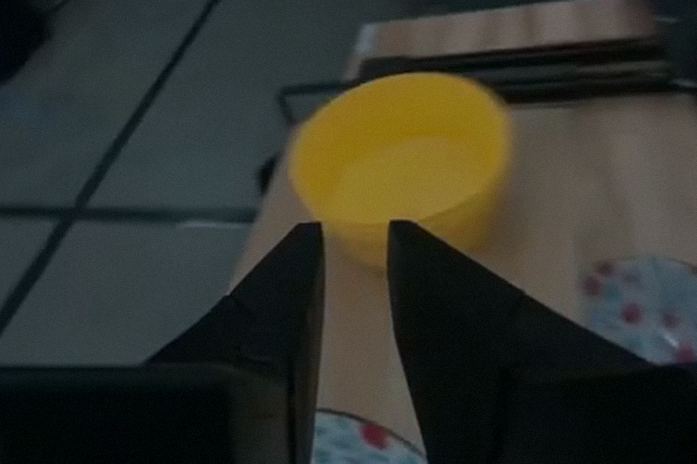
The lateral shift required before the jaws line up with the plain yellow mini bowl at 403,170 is 4.4 centimeters right.
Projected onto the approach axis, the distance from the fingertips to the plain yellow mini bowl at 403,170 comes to 21.6 centimeters.
